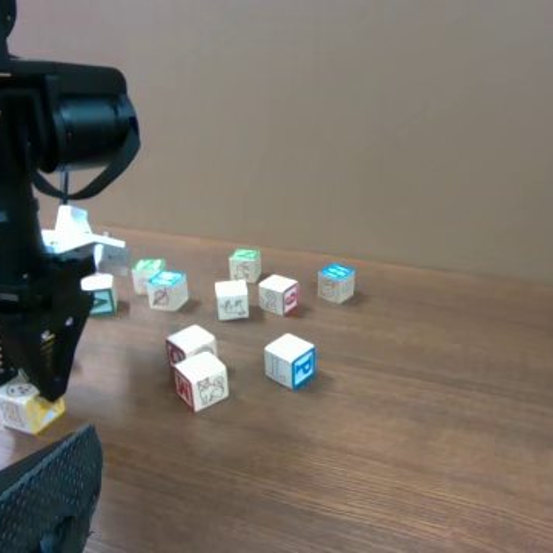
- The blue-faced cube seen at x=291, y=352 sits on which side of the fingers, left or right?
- Left, as far as I can tell.
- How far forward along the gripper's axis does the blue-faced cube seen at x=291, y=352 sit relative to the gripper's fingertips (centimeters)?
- 26.5 centimeters from the fingertips.
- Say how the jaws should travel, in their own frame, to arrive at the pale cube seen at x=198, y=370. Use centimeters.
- Go 10.9 centimeters left, 14.9 centimeters down and 23.6 centimeters forward.
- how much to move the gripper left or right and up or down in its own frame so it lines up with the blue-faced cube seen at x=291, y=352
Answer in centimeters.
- It's 4.3 centimeters left and 15.1 centimeters down.
